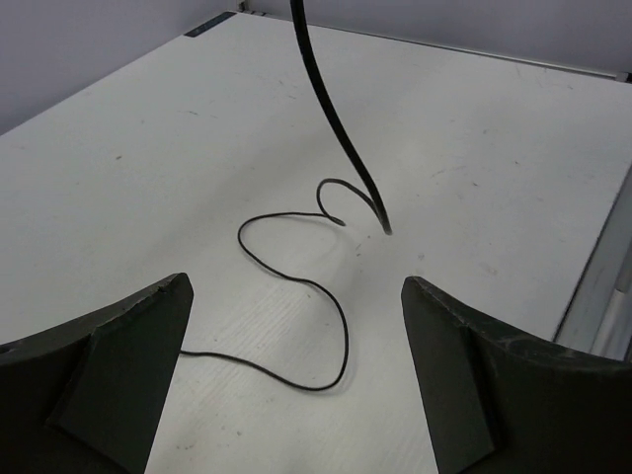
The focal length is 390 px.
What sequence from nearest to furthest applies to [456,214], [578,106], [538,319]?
[538,319]
[456,214]
[578,106]

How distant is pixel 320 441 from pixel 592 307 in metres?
0.21

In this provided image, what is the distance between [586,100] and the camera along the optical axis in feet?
1.38

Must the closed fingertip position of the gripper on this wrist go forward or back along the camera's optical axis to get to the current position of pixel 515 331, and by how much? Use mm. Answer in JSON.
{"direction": "back", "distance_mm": 59}

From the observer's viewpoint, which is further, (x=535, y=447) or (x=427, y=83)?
(x=427, y=83)

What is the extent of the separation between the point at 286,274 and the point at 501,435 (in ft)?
0.86

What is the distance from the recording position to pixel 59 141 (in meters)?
0.52

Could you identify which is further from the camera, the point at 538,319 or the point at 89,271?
the point at 89,271

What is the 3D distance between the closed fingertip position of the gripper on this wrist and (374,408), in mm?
146

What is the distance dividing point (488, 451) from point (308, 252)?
267 mm

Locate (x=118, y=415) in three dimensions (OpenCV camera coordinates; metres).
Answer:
(-0.048, 0.044, 0.096)

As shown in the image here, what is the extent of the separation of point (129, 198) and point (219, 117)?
16.1 centimetres

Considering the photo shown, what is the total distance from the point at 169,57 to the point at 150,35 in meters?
0.07

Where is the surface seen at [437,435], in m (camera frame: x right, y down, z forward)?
(0.037, 0.056, 0.110)

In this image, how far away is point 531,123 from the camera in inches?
16.05

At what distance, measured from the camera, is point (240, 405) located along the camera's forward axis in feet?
0.87

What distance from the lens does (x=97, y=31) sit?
594mm

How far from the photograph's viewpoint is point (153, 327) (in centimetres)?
11.7

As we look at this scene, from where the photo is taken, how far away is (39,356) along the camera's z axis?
0.233 ft

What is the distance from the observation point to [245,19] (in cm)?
69.8

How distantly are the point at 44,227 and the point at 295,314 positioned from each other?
303 millimetres

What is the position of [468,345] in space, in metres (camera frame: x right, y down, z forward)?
(0.037, 0.024, 0.088)

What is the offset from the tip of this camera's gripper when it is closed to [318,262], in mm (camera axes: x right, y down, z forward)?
(14, 2, 183)

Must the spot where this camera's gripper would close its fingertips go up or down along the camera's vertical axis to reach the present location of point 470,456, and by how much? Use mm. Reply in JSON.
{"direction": "down", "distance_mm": 33}

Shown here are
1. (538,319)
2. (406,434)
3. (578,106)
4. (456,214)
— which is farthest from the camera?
(578,106)

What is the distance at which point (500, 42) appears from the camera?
0.54 m

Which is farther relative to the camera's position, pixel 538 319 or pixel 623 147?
pixel 623 147
